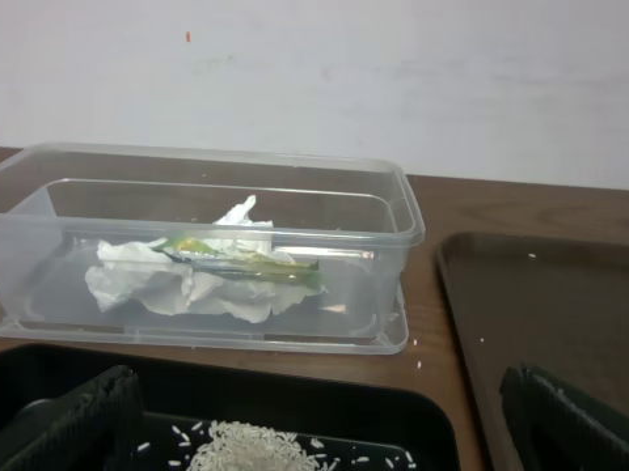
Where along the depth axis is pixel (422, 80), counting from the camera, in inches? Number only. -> 21.5
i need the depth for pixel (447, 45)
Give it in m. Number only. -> 0.525
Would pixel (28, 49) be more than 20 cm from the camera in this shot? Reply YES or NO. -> YES.
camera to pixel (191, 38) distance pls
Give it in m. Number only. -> 0.538
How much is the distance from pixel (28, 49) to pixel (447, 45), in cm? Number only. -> 54.3
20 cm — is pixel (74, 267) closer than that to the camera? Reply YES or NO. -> NO.
